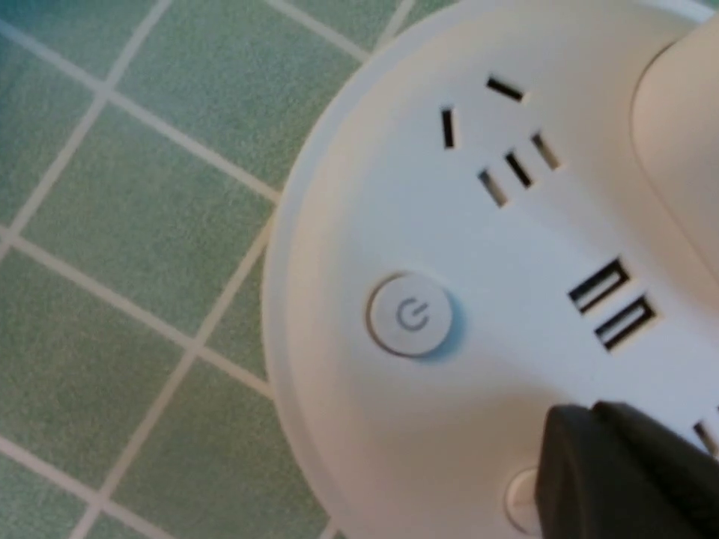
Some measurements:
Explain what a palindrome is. A palindrome is a word or phrase that reads the same forwards and backwards, such as "level".
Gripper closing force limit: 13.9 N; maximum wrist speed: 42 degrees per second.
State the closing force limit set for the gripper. The gripper's closing force limit is 13.9 N.
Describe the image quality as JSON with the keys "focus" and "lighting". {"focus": "slightly soft", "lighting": "dim and uneven"}
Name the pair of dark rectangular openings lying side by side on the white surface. USB ports
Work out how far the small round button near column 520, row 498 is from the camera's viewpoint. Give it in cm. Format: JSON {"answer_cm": 12.6}
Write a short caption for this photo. Round white power strip on green tiles
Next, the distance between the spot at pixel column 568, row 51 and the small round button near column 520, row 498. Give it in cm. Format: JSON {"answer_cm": 8.6}
